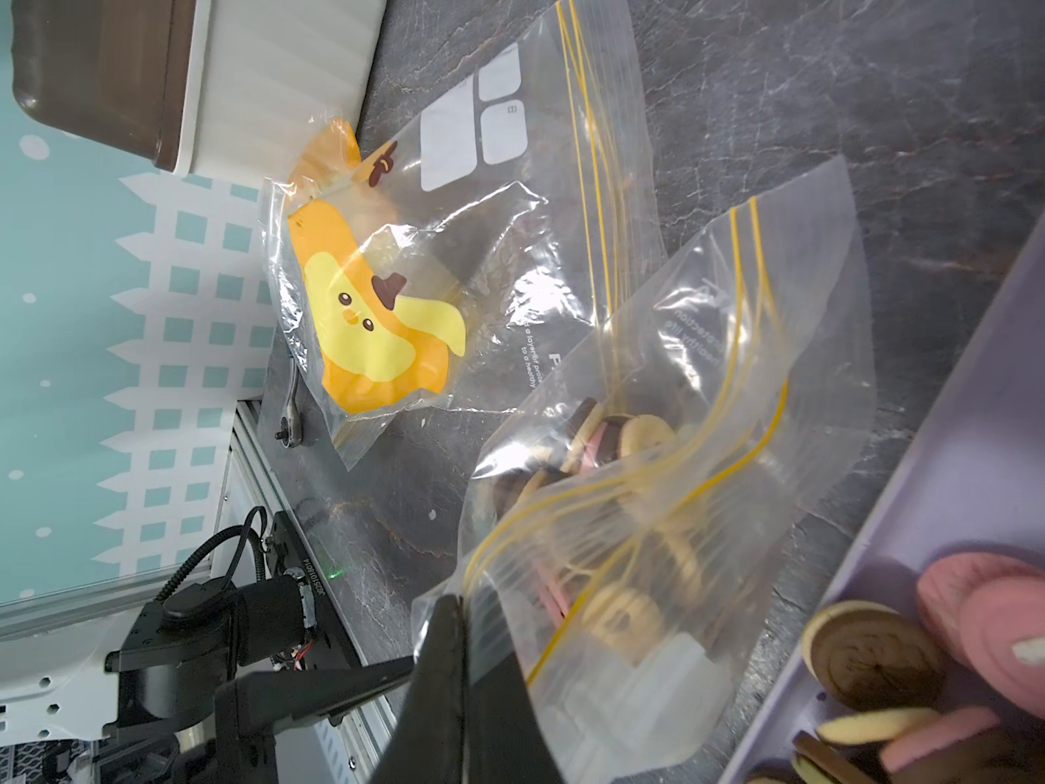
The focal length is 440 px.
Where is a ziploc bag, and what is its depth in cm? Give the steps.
Pixel: (455, 262)
Edges: (412, 120), (564, 355)
Span in pixels = sqrt((564 - 412)**2 + (355 - 120)**2) = 280 px
True span ~ 13.0 cm
Depth = focal length * true span / span in pixels = 440 * 13.0 / 280 = 20.4 cm
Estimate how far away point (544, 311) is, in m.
0.207
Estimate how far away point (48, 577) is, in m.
0.592
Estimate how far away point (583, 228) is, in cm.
18.4
